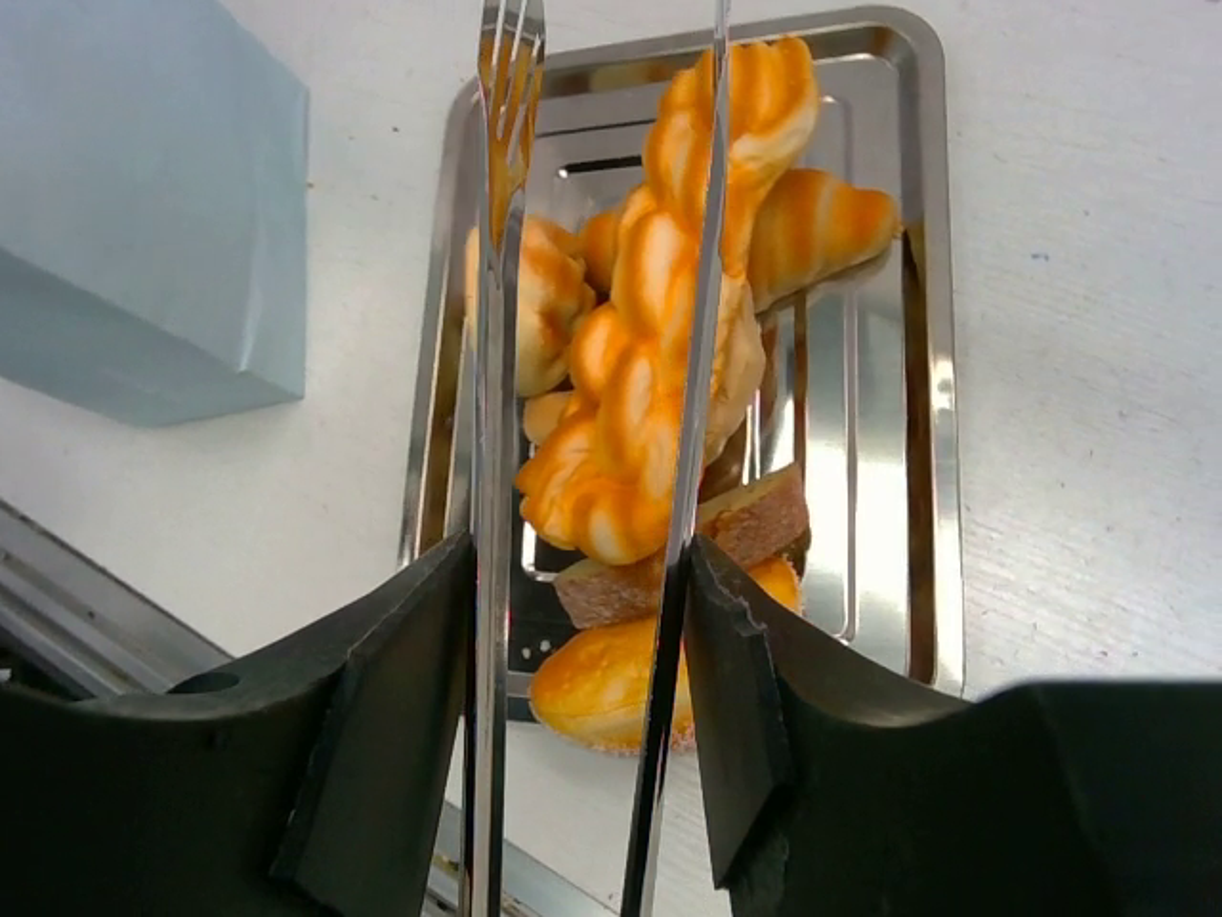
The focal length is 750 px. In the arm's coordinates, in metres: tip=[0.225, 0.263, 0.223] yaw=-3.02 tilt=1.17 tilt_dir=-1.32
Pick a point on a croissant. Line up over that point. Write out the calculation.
Croissant: at (554, 291)
Spot straight below the gripper: (726, 619)
Gap right in the image ~ -0.058 m
Gap up in the image ~ 0.133 m
Image right, in the arm's axes = (cos(yaw), sin(yaw)) = (cos(-3.02), sin(-3.02)) = (-0.993, -0.121)
Image up, in the arm's axes = (-sin(yaw), cos(yaw)) = (0.121, -0.993)
Move = gap right * image right + gap up * image up = -0.058 * (-0.993, -0.121) + 0.133 * (0.121, -0.993) = (0.074, -0.125) m
Target = tip + move = (0.225, 0.263) + (0.074, -0.125) = (0.299, 0.138) m
Length of the move = sqrt(0.074**2 + (-0.125)**2) = 0.145 m
Lined up before the move (within 0.02 m)? 0.145 >= 0.02, so no
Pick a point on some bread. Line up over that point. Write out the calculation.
Bread: at (757, 520)
Spot straight below the gripper: (726, 619)
Gap right in the image ~ 0.021 m
Gap up in the image ~ 0.032 m
Image right, in the arm's axes = (cos(yaw), sin(yaw)) = (cos(-3.02), sin(-3.02)) = (-0.993, -0.121)
Image up, in the arm's axes = (-sin(yaw), cos(yaw)) = (0.121, -0.993)
Move = gap right * image right + gap up * image up = 0.021 * (-0.993, -0.121) + 0.032 * (0.121, -0.993) = (-0.017, -0.034) m
Target = tip + move = (0.225, 0.263) + (-0.017, -0.034) = (0.208, 0.229) m
Length of the move = sqrt((-0.017)**2 + (-0.034)**2) = 0.038 m
Lined up before the move (within 0.02 m)? 0.038 >= 0.02, so no
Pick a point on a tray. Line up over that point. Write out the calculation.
Tray: at (854, 402)
Spot straight below the gripper: (726, 619)
Gap right in the image ~ 0.061 m
Gap up in the image ~ 0.095 m
Image right, in the arm's axes = (cos(yaw), sin(yaw)) = (cos(-3.02), sin(-3.02)) = (-0.993, -0.121)
Image up, in the arm's axes = (-sin(yaw), cos(yaw)) = (0.121, -0.993)
Move = gap right * image right + gap up * image up = 0.061 * (-0.993, -0.121) + 0.095 * (0.121, -0.993) = (-0.049, -0.102) m
Target = tip + move = (0.225, 0.263) + (-0.049, -0.102) = (0.176, 0.161) m
Length of the move = sqrt((-0.049)**2 + (-0.102)**2) = 0.113 m
Lined up before the move (within 0.02 m)? 0.113 >= 0.02, so no
